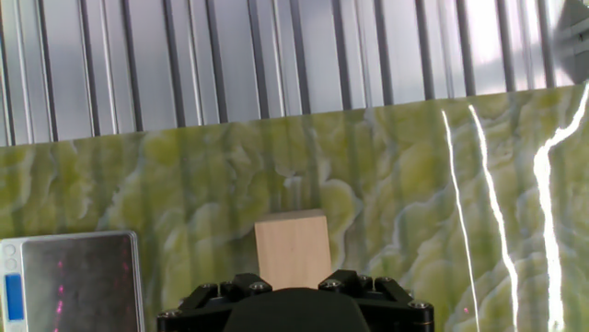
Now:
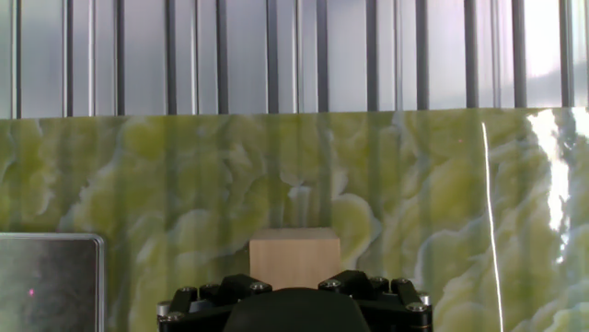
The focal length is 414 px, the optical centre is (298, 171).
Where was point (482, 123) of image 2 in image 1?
[442, 110]
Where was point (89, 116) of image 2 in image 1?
[114, 134]
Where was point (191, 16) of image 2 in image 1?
[190, 43]
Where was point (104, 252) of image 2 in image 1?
[137, 243]
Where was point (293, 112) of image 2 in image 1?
[281, 115]
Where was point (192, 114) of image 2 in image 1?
[198, 125]
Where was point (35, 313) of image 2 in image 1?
[86, 297]
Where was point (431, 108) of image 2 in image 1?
[395, 103]
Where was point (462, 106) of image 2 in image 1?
[421, 99]
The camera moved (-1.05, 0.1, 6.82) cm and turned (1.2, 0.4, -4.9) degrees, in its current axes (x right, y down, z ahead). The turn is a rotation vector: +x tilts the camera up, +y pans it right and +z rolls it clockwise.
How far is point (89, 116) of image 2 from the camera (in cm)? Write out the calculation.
Same point in image 1: (114, 134)
Lens distortion: small
Corrected for the turn = (114, 134) rotated by (-1.2, -0.4, 4.9) degrees = (114, 127)
Disparity in x = 114 - 89 = 25 px
Pixels from centre = 114 - 298 = -184 px
Depth = (focal length * move right - pixels from centre * move ahead) / disparity = (414 * (-1.05) - (-184) * 6.82) / 25 = (-434.7 - (-1254.88)) / 25 = 820.18 / 25 = 32.8 cm
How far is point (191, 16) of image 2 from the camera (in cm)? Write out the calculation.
Same point in image 1: (190, 43)
Lens distortion: small
Corrected for the turn = (190, 43) rotated by (-1.2, -0.4, 4.9) degrees = (199, 43)
Disparity in y = 43 - 16 = 27 px
Pixels from centre = 43 - 171 = -128 px
Depth = (focal length * move down - pixels from centre * move ahead) / disparity = (414 * 0.1 - (-128) * 6.82) / 27 = (41.4 - (-872.96)) / 27 = 914.36 / 27 = 33.9 cm
